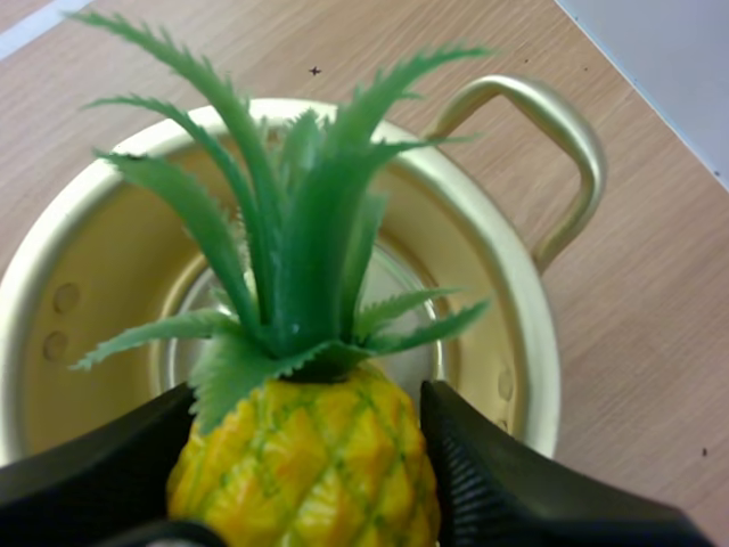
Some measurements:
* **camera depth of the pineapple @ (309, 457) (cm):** 7.5
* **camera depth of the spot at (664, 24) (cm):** 21.6
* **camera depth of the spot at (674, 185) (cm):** 20.4
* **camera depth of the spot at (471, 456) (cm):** 7.6
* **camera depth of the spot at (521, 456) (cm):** 7.4
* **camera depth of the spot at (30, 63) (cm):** 21.9
